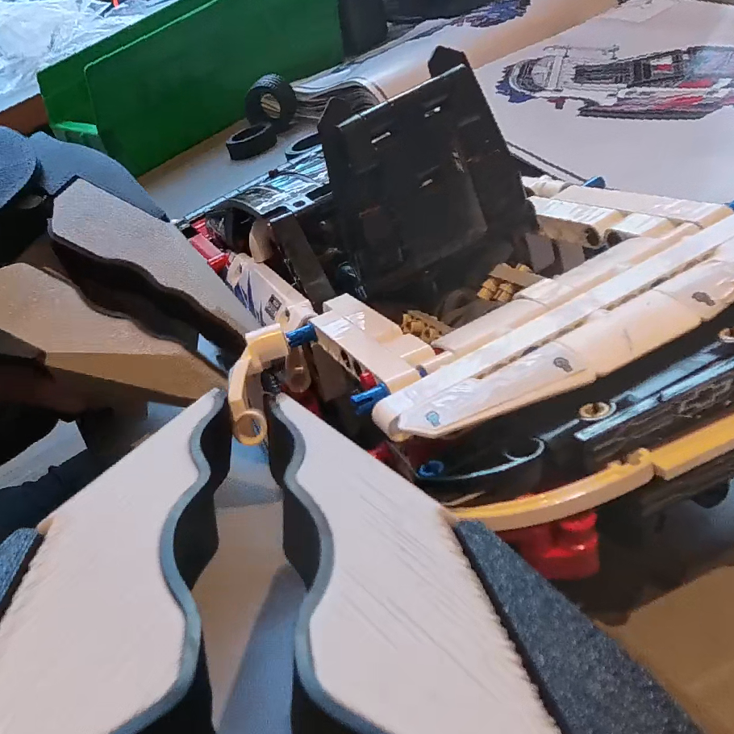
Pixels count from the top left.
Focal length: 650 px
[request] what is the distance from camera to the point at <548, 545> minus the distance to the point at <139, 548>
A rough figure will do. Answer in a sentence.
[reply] The point at <548, 545> sits deeper in the scene than the point at <139, 548>, by 5 cm.
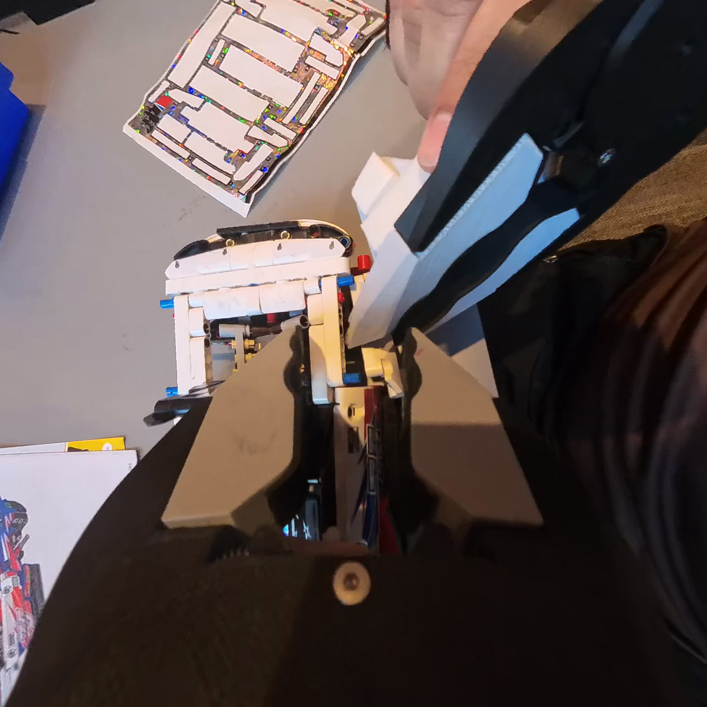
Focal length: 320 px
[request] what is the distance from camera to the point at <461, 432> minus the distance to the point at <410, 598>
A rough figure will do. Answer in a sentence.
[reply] The point at <461, 432> sits deeper in the scene than the point at <410, 598>, by 3 cm.
